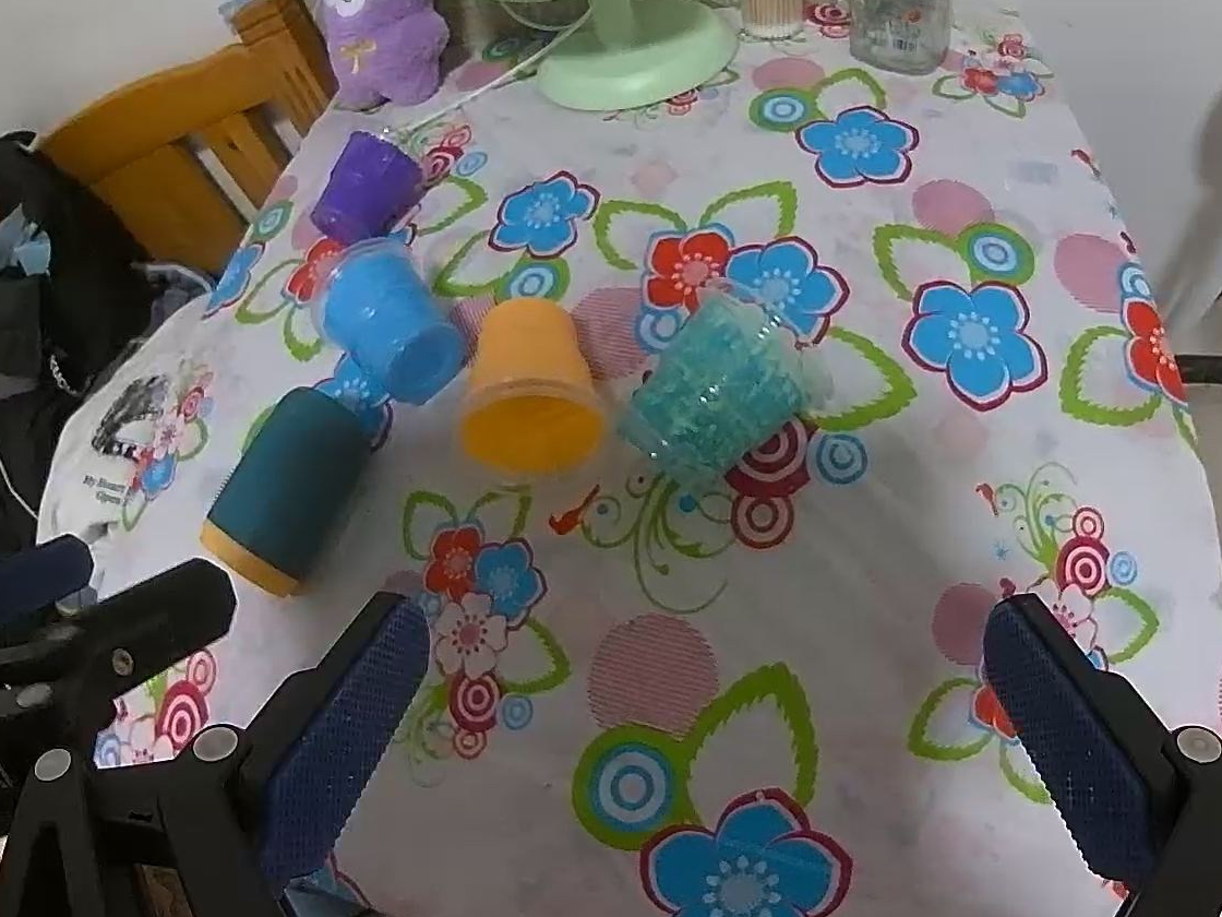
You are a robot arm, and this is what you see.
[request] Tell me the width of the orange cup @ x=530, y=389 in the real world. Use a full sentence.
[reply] The span of the orange cup @ x=530, y=389 from edge to edge is 6.2 cm.
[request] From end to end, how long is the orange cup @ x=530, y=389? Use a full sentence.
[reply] The longest visible dimension of the orange cup @ x=530, y=389 is 8.9 cm.
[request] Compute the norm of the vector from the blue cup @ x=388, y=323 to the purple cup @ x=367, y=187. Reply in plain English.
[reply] Straight-line distance, the blue cup @ x=388, y=323 to the purple cup @ x=367, y=187: 16.0 cm.
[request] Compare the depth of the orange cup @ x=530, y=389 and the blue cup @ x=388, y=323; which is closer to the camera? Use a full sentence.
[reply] Looking at the orange cup @ x=530, y=389 and the blue cup @ x=388, y=323, the camera sits closer to the orange cup.
